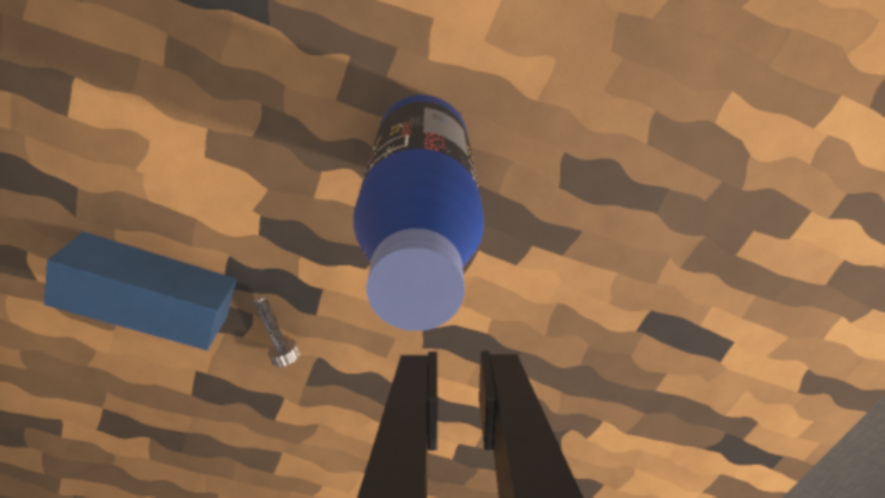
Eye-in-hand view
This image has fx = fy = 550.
lateral and vertical fingertip move to the bottle: 1.1 cm left, then 2.7 cm up
fingertip plane to the bottle: 4.9 cm
the block left or right of hand: left
pre-approach fingertip alignment for the point at (665, 429): 16.6 cm right, then 20.6 cm down
the bolt distance from fingertips: 23.4 cm
the point at (71, 100) left/right from fingers: 19.8 cm left
fingertips to the block along approach axis: 14.8 cm
the point at (71, 100) observed depth: 29.2 cm
